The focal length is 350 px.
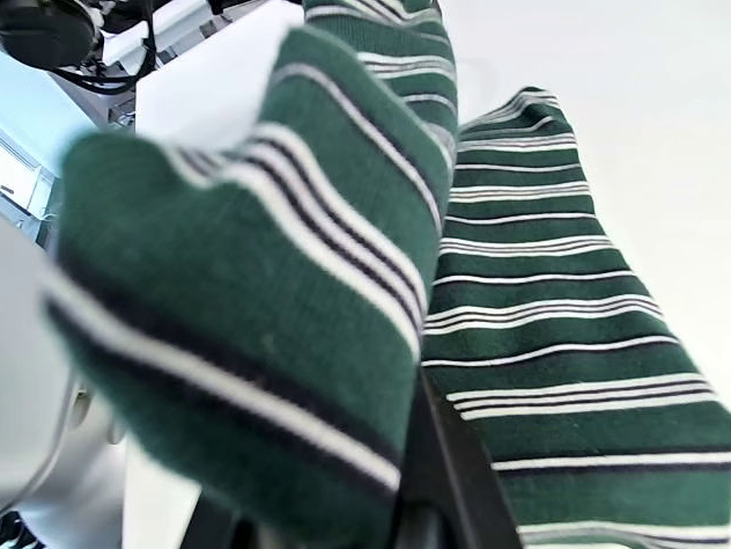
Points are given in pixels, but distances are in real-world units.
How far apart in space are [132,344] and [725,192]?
0.776 feet

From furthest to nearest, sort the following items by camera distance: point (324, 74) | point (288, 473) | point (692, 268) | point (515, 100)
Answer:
1. point (515, 100)
2. point (692, 268)
3. point (324, 74)
4. point (288, 473)

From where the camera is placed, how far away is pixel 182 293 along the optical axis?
0.065m

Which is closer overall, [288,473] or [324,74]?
[288,473]

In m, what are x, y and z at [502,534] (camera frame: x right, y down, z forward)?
(0.021, 0.039, 0.050)

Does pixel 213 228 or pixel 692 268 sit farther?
pixel 692 268

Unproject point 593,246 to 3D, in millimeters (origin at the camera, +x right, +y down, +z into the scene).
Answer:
(103, -13, 162)

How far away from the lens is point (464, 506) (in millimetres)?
51

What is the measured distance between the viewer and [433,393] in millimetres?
69

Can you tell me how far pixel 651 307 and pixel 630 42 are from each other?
0.210m

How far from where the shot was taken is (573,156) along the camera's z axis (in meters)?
0.202

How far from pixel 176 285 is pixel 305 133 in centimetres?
4.3

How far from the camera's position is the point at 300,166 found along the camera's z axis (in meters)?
0.079

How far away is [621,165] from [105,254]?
0.228 meters

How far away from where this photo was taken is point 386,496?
0.193 feet

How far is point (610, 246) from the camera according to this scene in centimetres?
16.1

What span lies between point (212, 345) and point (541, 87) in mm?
276

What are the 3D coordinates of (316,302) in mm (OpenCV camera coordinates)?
(-10, 6, 69)

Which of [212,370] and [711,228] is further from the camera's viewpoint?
[711,228]

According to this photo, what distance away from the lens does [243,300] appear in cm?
6.8

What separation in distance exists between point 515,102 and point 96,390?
27.2 cm

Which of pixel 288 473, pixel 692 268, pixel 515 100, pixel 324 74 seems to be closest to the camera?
pixel 288 473

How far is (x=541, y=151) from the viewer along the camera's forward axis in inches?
8.17
